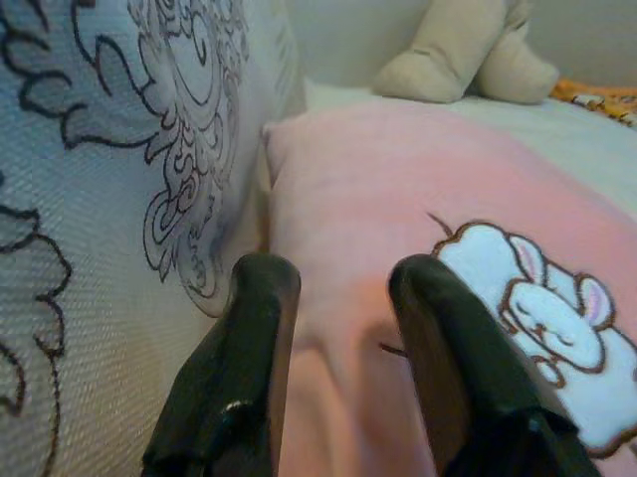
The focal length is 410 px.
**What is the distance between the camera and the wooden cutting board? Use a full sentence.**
The camera can't see the wooden cutting board from here.

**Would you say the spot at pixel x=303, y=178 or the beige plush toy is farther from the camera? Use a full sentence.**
Between the spot at pixel x=303, y=178 and the beige plush toy, the more distant from the lens is the beige plush toy.

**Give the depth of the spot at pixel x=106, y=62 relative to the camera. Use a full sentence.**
The estimated depth of the spot at pixel x=106, y=62 from the camera is 10.3 cm.

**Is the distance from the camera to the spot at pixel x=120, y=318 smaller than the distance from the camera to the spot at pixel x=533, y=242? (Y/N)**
Y

